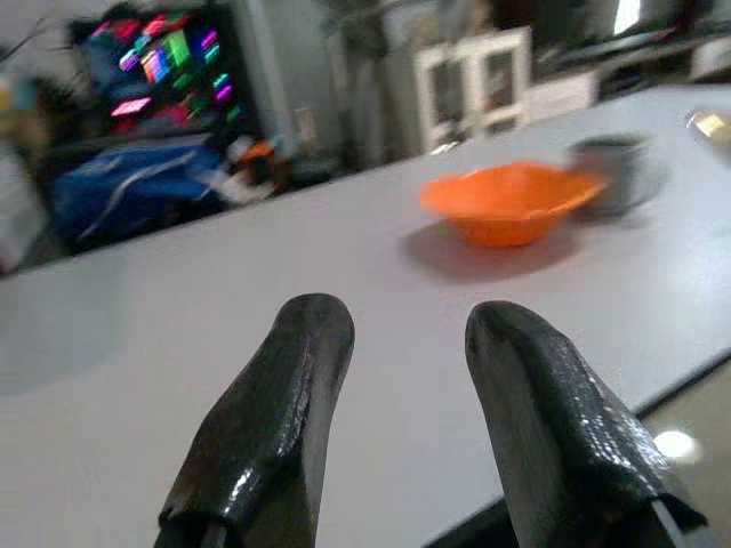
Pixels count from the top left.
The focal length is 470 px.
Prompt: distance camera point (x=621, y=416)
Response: The depth is 6.2 cm.

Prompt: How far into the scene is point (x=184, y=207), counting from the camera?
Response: Maybe 85.6 cm.

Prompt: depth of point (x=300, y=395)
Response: Depth: 6.5 cm.

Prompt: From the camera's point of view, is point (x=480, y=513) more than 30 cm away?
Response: No.

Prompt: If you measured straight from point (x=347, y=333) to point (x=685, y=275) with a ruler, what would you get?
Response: I get 39.2 cm.

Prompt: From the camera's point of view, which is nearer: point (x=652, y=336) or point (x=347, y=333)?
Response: Going with point (x=347, y=333).

